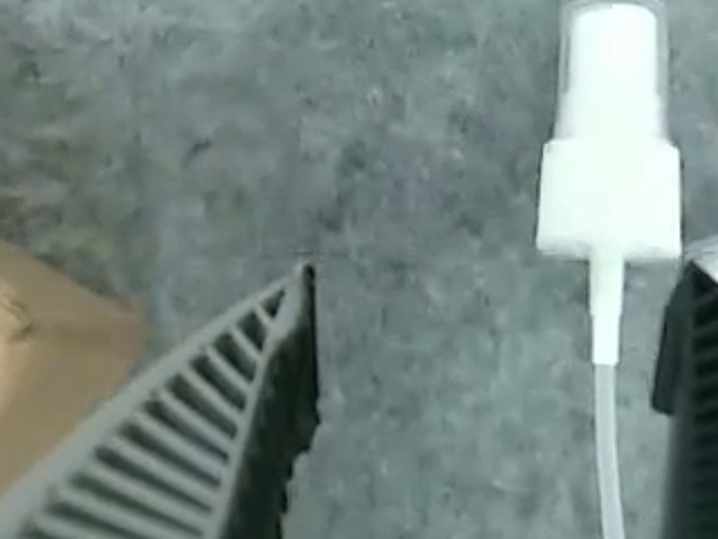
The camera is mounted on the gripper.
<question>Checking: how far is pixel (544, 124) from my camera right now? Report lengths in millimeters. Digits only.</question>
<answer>163</answer>
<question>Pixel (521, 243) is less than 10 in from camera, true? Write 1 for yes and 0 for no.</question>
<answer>1</answer>
